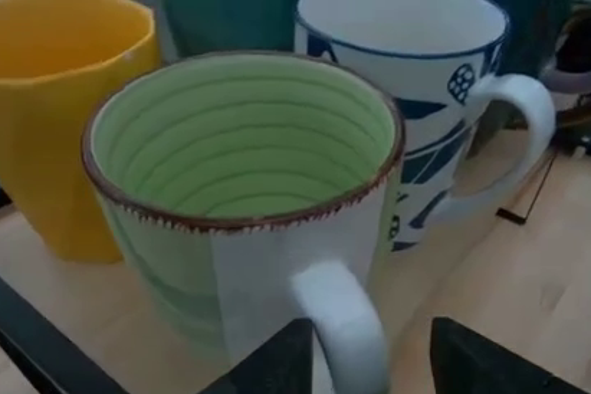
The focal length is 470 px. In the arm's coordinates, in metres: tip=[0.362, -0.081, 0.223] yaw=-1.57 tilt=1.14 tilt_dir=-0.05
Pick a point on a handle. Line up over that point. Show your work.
Handle: at (353, 358)
Where the gripper would land: (378, 341)
Gap right in the picture ≈ -0.006 m
Gap up in the picture ≈ -0.004 m
Picture right, in the arm's axes = (cos(yaw), sin(yaw)) = (cos(-1.57), sin(-1.57)) = (0.001, -1.000)
Picture up, in the arm's axes = (-sin(yaw), cos(yaw)) = (1.000, 0.001)
Move = gap right * picture right + gap up * picture up = -0.006 * (0.001, -1.000) + (-0.004) * (1.000, 0.001) = (-0.004, 0.006) m
New position = tip + move = (0.362, -0.081) + (-0.004, 0.006) = (0.358, -0.075) m
Distance to move = sqrt((-0.004)^2 + 0.006^2) = 0.007 m
Lined up to begin with (within 0.02 m)? 0.007 < 0.02, so yes
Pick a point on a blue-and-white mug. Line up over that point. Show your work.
Blue-and-white mug: at (433, 55)
Where the gripper would land: (378, 341)
Gap right in the picture ≈ 0.018 m
Gap up in the picture ≈ 0.092 m
Picture right, in the arm's axes = (cos(yaw), sin(yaw)) = (cos(-1.57), sin(-1.57)) = (0.001, -1.000)
Picture up, in the arm's axes = (-sin(yaw), cos(yaw)) = (1.000, 0.001)
Move = gap right * picture right + gap up * picture up = 0.018 * (0.001, -1.000) + 0.092 * (1.000, 0.001) = (0.092, -0.018) m
New position = tip + move = (0.362, -0.081) + (0.092, -0.018) = (0.454, -0.099) m
Distance to move = sqrt(0.092^2 + (-0.018)^2) = 0.094 m
Lined up to begin with (within 0.02 m)? 0.094 >= 0.02, so no
